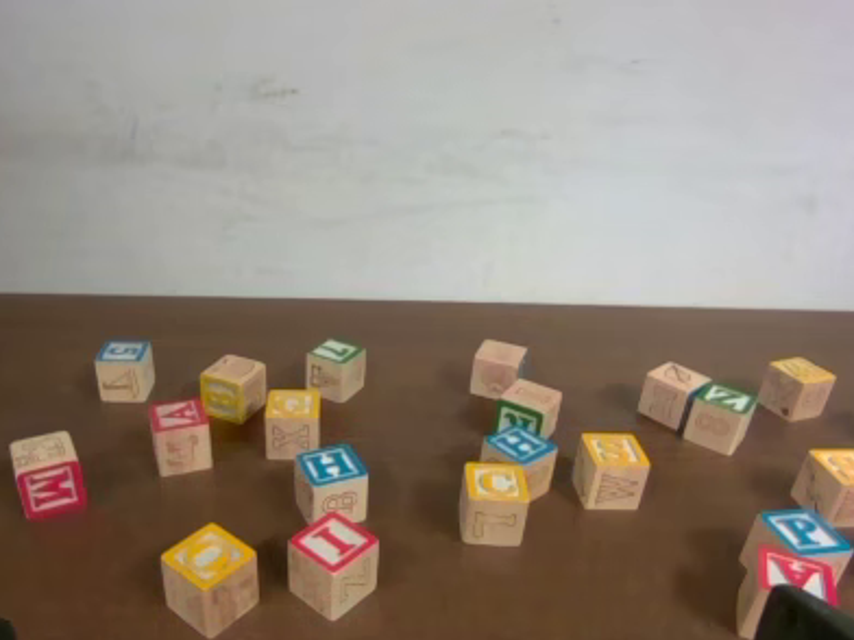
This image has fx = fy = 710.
Jaw opening for the block at (210, 562) in metres? Number only. 0.04
Please tell me the depth of the block at (210, 562) as seen from the camera. Measure in metres. Number only. 0.30
